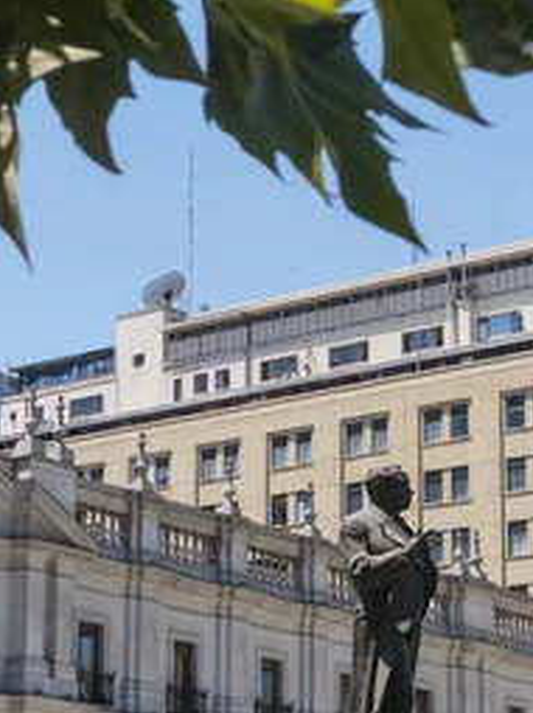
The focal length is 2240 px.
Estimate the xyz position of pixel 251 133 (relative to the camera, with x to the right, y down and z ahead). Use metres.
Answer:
(-0.01, -0.15, 1.50)

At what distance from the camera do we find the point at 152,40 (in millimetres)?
1554

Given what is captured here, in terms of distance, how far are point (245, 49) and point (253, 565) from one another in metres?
52.7

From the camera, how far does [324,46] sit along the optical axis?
144 cm

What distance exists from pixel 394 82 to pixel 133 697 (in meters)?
48.0

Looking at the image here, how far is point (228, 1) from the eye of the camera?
1.40 m

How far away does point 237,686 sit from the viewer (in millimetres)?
51778

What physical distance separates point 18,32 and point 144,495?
48904mm

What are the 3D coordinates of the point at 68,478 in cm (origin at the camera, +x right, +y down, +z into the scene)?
(-426, 262, 4812)

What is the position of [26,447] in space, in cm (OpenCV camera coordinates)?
(-506, 192, 4712)

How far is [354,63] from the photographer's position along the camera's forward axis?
4.68 feet

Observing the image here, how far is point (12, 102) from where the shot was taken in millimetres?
1616

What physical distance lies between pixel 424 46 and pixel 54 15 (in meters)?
0.30

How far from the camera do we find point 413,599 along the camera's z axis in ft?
53.9

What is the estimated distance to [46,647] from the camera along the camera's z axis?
46.6m

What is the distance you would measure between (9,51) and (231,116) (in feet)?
0.63

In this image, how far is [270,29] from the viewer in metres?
1.38
